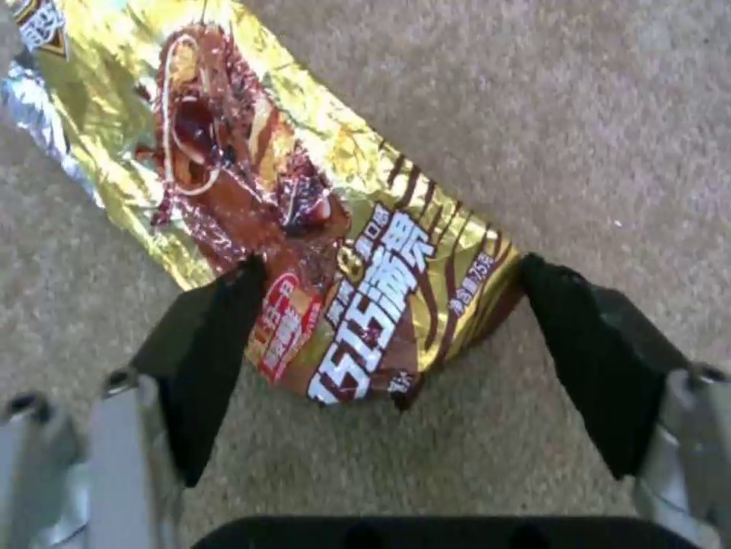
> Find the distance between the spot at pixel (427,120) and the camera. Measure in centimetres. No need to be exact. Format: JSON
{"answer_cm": 14}
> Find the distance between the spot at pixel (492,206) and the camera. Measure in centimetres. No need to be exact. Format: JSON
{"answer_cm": 14}
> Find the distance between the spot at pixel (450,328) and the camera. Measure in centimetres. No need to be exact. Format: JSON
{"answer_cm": 11}
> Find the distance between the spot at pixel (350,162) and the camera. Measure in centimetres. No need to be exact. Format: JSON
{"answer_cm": 11}
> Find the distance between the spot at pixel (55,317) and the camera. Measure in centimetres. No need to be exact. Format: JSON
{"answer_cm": 12}
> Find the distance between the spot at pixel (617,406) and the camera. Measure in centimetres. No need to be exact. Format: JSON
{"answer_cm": 8}
